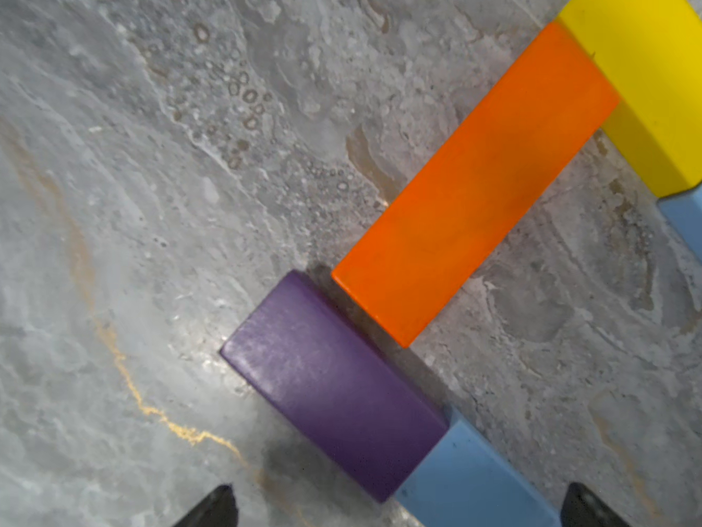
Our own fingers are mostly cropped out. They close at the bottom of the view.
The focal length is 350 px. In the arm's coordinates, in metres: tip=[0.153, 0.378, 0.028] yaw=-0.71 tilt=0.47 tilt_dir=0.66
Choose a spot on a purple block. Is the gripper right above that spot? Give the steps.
Purple block: at (335, 385)
Going straight down, the gripper lands at: (403, 498)
Offset right in the image ≈ -0.019 m
Offset up in the image ≈ 0.030 m
Image right, in the arm's axes = (cos(yaw), sin(yaw)) = (cos(-0.71), sin(-0.71)) = (0.758, -0.652)
Image up, in the arm's axes = (-sin(yaw), cos(yaw)) = (0.652, 0.758)
Move = offset right × image right + offset up × image up = -0.019 × (0.758, -0.652) + 0.030 × (0.652, 0.758) = (0.005, 0.035) m
New position = tip + move = (0.153, 0.378) + (0.005, 0.035) = (0.158, 0.413) m
Length of the move = √(0.005² + 0.035²) = 0.035 m
Lined up (within 0.02 m)? 0.035 ≥ 0.02, so no
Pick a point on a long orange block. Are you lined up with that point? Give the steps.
Long orange block: at (470, 178)
Going straight down, the gripper lands at: (403, 498)
Offset right in the image ≈ 0.018 m
Offset up in the image ≈ 0.084 m
Image right, in the arm's axes = (cos(yaw), sin(yaw)) = (cos(-0.71), sin(-0.71)) = (0.758, -0.652)
Image up, in the arm's axes = (-sin(yaw), cos(yaw)) = (0.652, 0.758)
Move = offset right × image right + offset up × image up = 0.018 × (0.758, -0.652) + 0.084 × (0.652, 0.758) = (0.068, 0.052) m
New position = tip + move = (0.153, 0.378) + (0.068, 0.052) = (0.221, 0.430) m
Length of the move = √(0.068² + 0.052²) = 0.086 m
Lined up (within 0.02 m)? 0.086 ≥ 0.02, so no
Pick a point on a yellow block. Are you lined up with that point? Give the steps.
Yellow block: at (672, 92)
Going straight down, the gripper lands at: (403, 498)
Offset right in the image ≈ 0.075 m
Offset up in the image ≈ 0.108 m
Image right, in the arm's axes = (cos(yaw), sin(yaw)) = (cos(-0.71), sin(-0.71)) = (0.758, -0.652)
Image up, in the arm's axes = (-sin(yaw), cos(yaw)) = (0.652, 0.758)
Move = offset right × image right + offset up × image up = 0.075 × (0.758, -0.652) + 0.108 × (0.652, 0.758) = (0.127, 0.033) m
New position = tip + move = (0.153, 0.378) + (0.127, 0.033) = (0.280, 0.411) m
Length of the move = √(0.127² + 0.033²) = 0.131 m
Lined up (within 0.02 m)? 0.131 ≥ 0.02, so no
